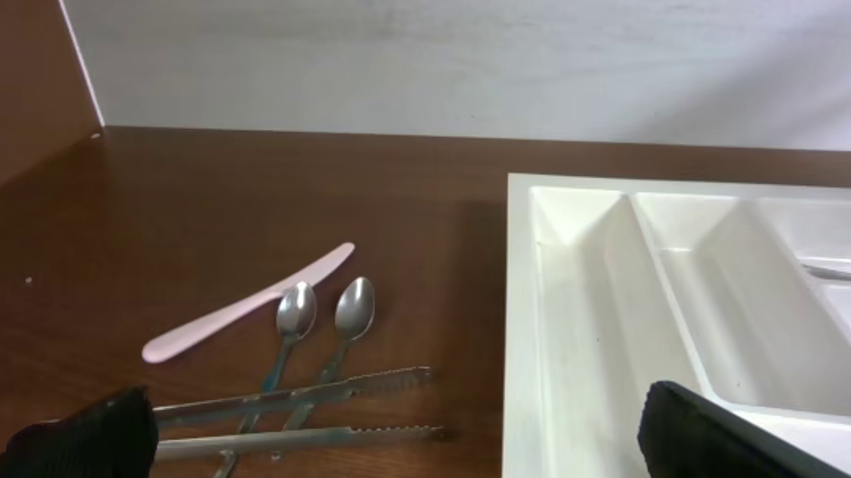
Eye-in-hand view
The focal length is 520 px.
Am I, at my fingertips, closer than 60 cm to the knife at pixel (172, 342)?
Yes

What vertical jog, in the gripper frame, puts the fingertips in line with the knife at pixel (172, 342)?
14.8 cm down

